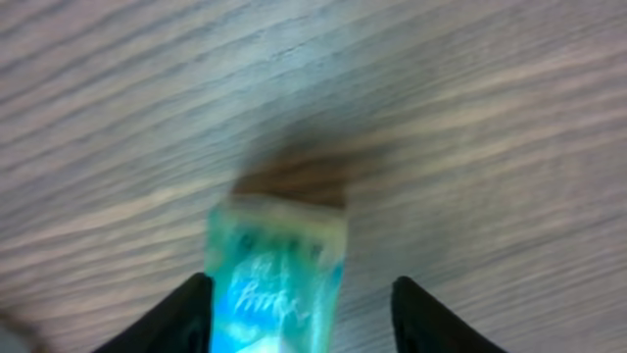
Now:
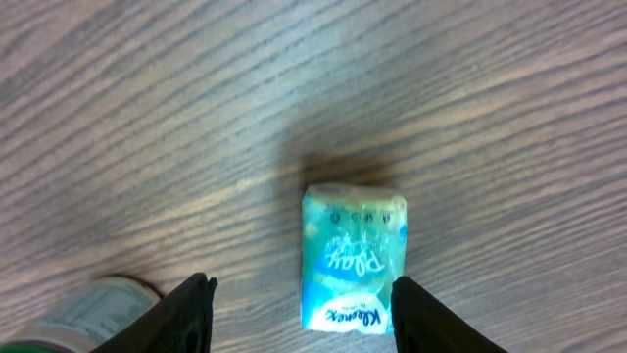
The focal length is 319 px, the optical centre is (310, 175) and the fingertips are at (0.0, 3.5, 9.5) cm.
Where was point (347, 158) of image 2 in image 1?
[302, 166]
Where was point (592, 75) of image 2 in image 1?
[612, 81]
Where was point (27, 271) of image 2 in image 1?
out of view
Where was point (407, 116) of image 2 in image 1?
[381, 116]
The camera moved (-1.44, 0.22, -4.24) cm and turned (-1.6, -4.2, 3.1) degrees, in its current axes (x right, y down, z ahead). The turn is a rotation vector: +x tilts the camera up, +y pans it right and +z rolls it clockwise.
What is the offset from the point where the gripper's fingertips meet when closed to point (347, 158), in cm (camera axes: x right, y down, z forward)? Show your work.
Same point in image 1: (302, 166)
Lens distortion: small
Without the rotation = (302, 166) rotated by (1.6, 4.2, -3.1) degrees = (325, 157)
Parallax in x = 325 − 347 = -22 px
Pixels from centre = 325 − 310 = 15 px
Depth = (focal length × move right − pixels from centre × move ahead) ÷ parallax = (319 × (-1.44) − 15 × (-4.24)) ÷ (-22) = (-459.36 − (-63.6)) ÷ (-22) = -395.76 ÷ (-22) = 18.0 cm
Right of the camera = (x − centre x) × depth ÷ focal length = (347 − 310) × 18.0 ÷ 319 = 2.1 cm
Down from the camera = (y − centre y) × depth ÷ focal length = (158 − 175) × 18.0 ÷ 319 = -1.0 cm
From the fingertips = (right, down, depth) − fingertips = (2.1, -1.0, 18.0) − (0.0, 3.5, 9.5) = (2.1, -4.5, 8.5) cm
Between the fingers? no
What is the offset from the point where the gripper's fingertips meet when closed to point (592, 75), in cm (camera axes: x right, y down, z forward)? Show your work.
Same point in image 1: (612, 81)
Lens distortion: small
Without the rotation = (612, 81) rotated by (1.6, 4.2, -3.1) degrees = (657, 45)
Parallax in x = 657 − 592 = 65 px
Pixels from centre = 657 − 310 = 347 px
Depth = (focal length × move right − pixels from centre × move ahead) ÷ parallax = (319 × (-1.44) − 347 × (-4.24)) ÷ 65 = (-459.36 − (-1471.28)) ÷ 65 = 1011.92 ÷ 65 = 15.6 cm
Right of the camera ≈ 14.0 cm
Down from the camera ≈ -4.9 cm
From the fingertips = (right, down, depth) − fingertips = (14.0, -4.9, 15.6) − (0.0, 3.5, 9.5) = (14.0, -8.4, 6.1) cm
Between the fingers? no
